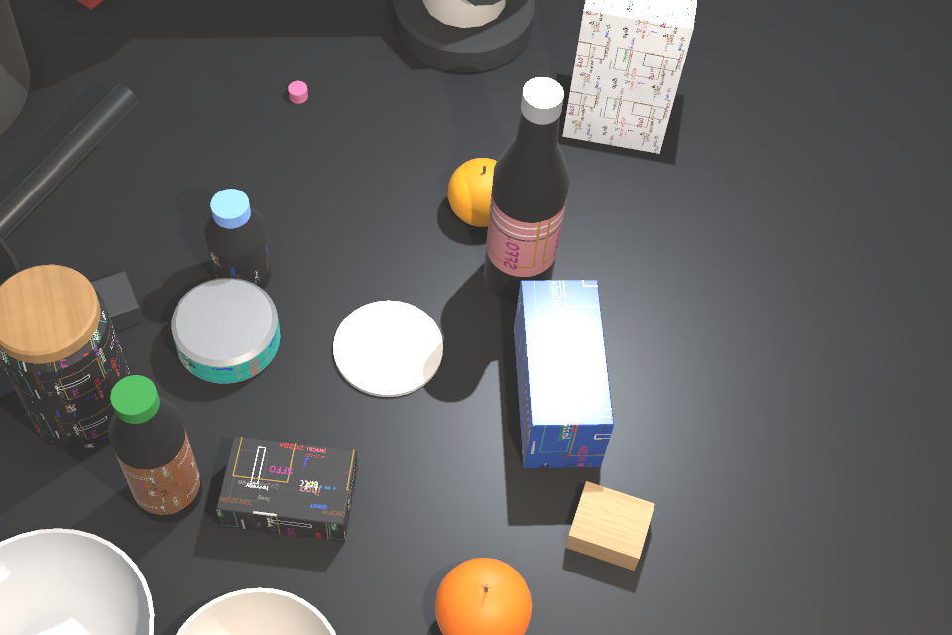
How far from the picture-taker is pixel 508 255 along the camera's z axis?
1.04 metres

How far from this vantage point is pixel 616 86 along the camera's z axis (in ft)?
3.68

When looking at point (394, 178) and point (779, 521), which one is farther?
point (394, 178)

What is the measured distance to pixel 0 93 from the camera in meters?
1.13

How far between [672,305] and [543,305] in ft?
0.49

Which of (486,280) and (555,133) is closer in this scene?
(555,133)

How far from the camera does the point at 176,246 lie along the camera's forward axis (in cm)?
110.4

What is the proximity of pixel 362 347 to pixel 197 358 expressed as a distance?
0.14 meters

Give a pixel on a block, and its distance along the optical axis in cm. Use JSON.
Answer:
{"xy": [610, 526], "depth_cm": 95.9}

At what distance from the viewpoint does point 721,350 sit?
107.5 cm

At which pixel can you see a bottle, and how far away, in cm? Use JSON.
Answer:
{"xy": [154, 450], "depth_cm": 87.5}

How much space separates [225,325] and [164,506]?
0.16 m

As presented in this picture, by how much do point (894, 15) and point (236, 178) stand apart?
686 mm

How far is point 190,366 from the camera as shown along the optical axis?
1.02m

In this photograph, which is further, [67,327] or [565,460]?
[565,460]

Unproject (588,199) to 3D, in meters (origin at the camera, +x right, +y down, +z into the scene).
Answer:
(0.102, -0.106, 1.154)

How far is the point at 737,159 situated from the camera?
118.8 cm

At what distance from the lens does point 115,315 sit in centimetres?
103.6

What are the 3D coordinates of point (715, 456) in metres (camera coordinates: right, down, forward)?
(0.192, 0.112, 1.022)
